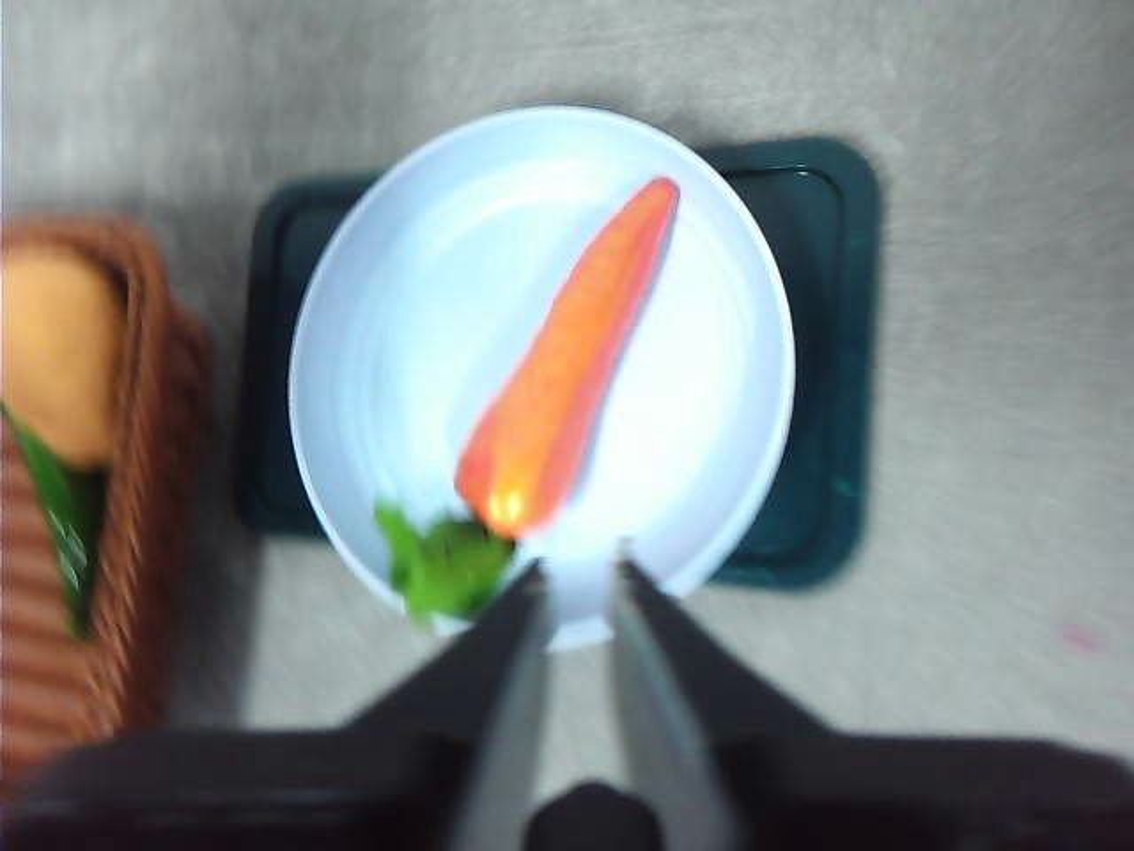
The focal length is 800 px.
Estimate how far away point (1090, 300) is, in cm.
25.8
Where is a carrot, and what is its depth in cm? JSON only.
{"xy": [525, 451], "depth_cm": 27.3}
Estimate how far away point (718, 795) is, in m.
0.070
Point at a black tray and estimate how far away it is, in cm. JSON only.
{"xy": [808, 190], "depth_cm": 28.5}
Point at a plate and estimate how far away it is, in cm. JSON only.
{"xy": [443, 270], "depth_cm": 32.3}
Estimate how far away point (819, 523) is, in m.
0.277
